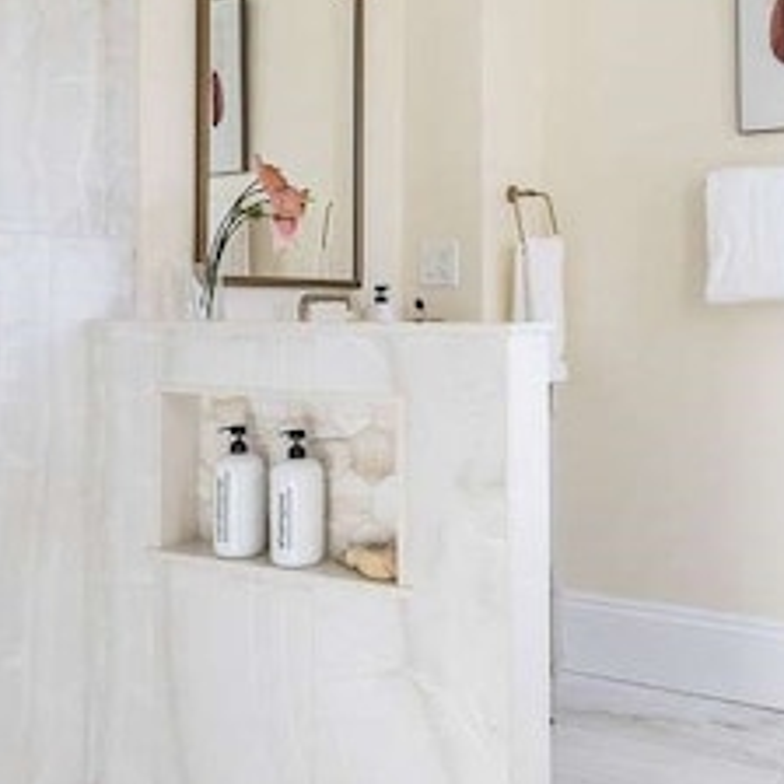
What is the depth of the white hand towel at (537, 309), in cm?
290.8
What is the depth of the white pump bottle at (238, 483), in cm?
202.3
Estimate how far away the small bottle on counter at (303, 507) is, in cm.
196.2
